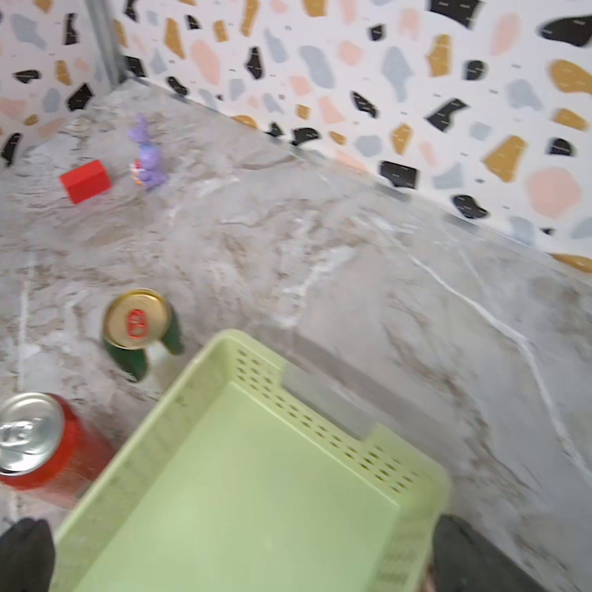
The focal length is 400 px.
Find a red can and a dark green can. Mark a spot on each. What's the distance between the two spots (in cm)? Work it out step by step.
Red can: at (46, 453), depth ~ 27.4 cm
Dark green can: at (141, 322), depth ~ 32.2 cm
Difference across the image ~ 9.8 cm
Depth difference = 32.2 - 27.4 = 4.8 cm
Total distance = sqrt(difference across the image**2 + depth difference**2) = sqrt(9.8**2 + 4.8**2) = 10.9 cm
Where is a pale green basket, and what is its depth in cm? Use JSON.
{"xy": [245, 538], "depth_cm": 34.1}
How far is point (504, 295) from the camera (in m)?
0.46
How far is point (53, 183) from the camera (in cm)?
57.7
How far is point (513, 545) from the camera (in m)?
0.34
